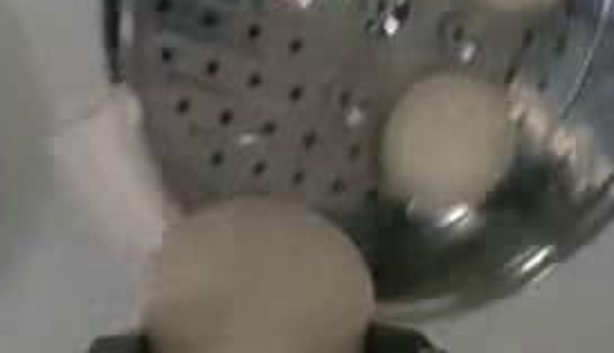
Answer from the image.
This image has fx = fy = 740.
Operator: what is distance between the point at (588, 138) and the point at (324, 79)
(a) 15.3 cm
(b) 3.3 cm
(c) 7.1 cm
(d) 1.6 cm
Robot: (a)
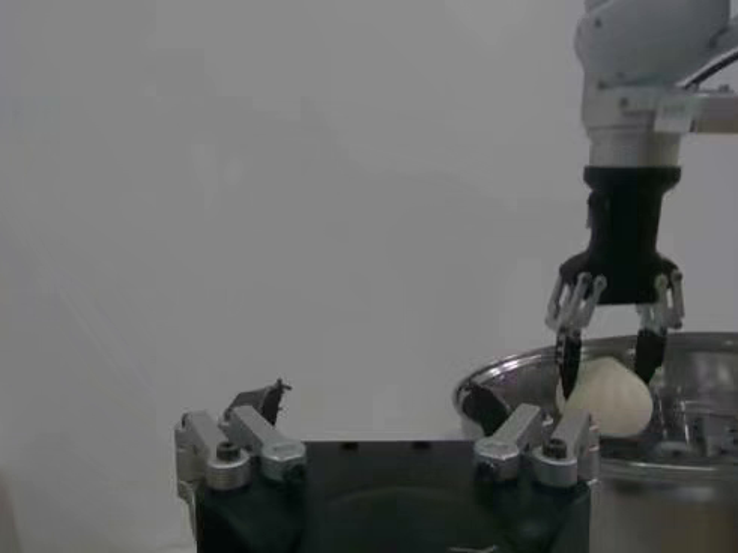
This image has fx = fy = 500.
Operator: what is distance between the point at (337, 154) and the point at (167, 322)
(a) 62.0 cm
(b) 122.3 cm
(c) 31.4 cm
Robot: (c)
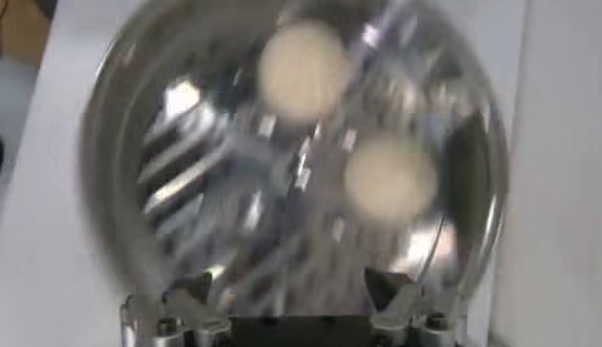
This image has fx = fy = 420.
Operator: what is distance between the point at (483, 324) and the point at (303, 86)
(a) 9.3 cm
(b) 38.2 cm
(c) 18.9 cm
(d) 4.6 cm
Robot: (b)
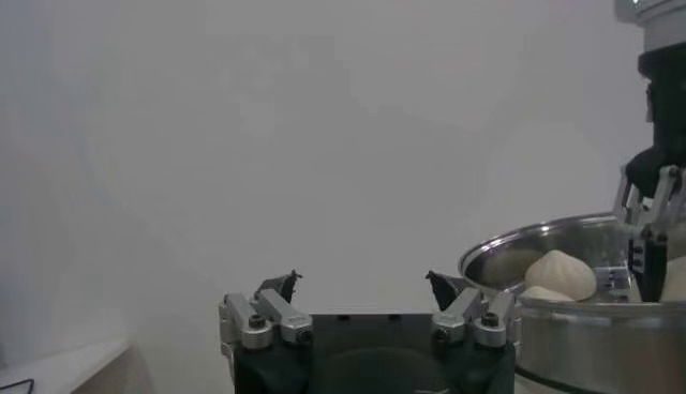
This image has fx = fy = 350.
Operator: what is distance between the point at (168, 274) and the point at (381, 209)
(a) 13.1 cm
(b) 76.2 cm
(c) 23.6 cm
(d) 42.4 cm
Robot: (d)
